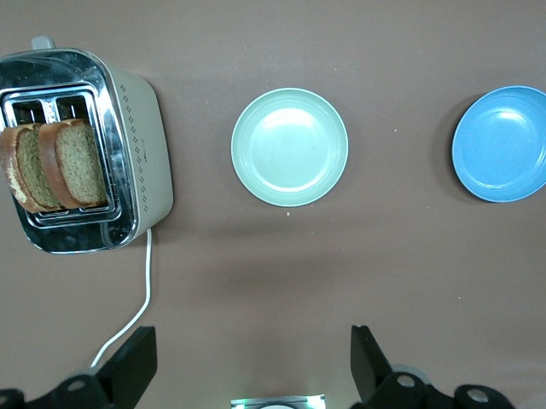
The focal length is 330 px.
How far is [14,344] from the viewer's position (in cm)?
64.7

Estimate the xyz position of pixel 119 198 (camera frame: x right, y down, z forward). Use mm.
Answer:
(-198, -13, 415)

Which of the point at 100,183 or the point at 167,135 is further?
the point at 167,135

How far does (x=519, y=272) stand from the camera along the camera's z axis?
635 mm

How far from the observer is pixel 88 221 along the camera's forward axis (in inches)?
16.45

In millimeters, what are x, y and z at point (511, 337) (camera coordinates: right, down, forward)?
(477, 263, 663)

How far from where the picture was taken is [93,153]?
16.37 inches

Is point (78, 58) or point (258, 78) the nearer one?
point (78, 58)

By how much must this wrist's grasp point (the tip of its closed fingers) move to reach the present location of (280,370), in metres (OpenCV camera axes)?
(0.019, 0.268, 0.505)

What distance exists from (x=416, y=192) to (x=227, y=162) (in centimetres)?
34.7

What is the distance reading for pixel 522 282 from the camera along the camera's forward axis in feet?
2.096

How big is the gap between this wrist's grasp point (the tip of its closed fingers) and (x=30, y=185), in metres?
0.358

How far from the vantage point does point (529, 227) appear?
0.615 metres

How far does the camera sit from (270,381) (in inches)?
26.51

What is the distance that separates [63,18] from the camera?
53.5cm

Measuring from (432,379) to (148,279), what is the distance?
1.994 feet

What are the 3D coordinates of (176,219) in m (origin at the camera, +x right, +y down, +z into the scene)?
(-0.182, 0.021, 0.604)

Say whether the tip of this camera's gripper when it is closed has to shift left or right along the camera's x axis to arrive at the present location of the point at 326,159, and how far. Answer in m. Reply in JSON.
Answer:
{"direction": "right", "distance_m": 0.098}

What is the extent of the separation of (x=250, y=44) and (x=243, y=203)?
0.884ft

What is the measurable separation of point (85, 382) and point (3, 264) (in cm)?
68.1

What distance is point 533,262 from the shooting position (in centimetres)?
63.0

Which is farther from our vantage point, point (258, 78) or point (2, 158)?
point (258, 78)

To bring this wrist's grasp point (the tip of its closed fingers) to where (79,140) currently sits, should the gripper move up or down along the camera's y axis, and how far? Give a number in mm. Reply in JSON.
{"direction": "up", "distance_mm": 144}

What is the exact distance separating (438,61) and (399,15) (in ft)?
0.333

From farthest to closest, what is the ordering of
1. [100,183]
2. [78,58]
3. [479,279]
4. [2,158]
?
[479,279]
[100,183]
[78,58]
[2,158]

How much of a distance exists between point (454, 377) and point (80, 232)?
74.5 cm

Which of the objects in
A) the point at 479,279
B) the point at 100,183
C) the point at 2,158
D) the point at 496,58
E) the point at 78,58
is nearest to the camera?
the point at 2,158
